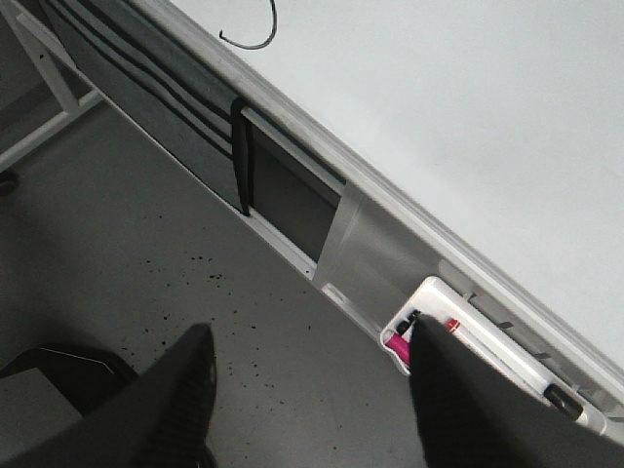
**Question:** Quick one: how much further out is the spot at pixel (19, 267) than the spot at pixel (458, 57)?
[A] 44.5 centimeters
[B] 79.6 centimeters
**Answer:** [B]

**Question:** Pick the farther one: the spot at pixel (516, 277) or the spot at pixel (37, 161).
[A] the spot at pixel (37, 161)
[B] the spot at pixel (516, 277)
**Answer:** [A]

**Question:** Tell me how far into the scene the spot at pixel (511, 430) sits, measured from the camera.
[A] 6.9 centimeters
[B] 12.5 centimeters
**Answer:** [A]

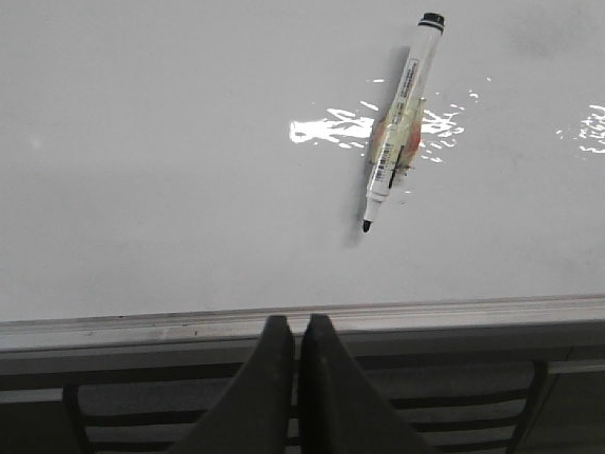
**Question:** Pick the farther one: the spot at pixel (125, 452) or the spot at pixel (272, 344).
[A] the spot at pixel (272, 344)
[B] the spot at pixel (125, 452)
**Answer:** [B]

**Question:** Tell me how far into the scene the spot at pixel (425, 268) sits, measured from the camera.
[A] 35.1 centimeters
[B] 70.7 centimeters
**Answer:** [A]

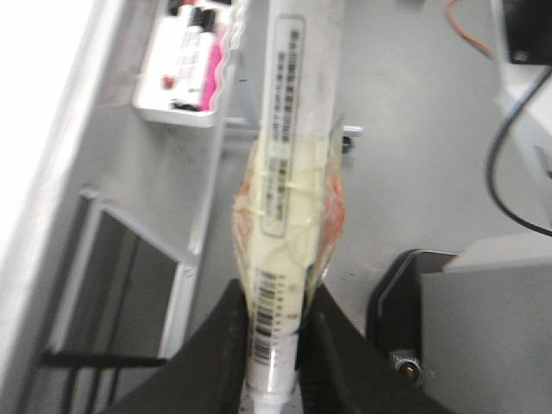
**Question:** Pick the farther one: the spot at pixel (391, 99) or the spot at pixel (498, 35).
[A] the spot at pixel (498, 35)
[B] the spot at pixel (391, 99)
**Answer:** [B]

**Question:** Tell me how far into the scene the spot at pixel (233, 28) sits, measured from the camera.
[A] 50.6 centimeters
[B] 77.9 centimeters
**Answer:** [A]

